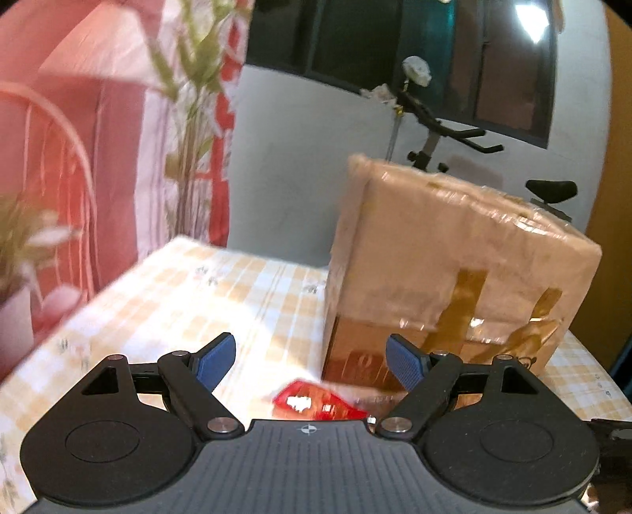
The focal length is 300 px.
The camera is separated from pixel (456, 132) by 96 centimetres.
Seen from the camera, pixel (77, 274) lies at a depth of 34 centimetres.
The distance from pixel (280, 469) to pixel (77, 274) is 45 centimetres.
Between pixel (302, 424) and pixel (166, 381), the distance is 5 centimetres.
The distance from the camera to pixel (410, 235) is 22 centimetres.
Seen from the camera, pixel (166, 381) lies at a depth of 8 centimetres.
Pixel (302, 424) has a depth from the camera of 6 centimetres.
Of pixel (115, 340) and pixel (280, 469), the camera is closer to pixel (280, 469).
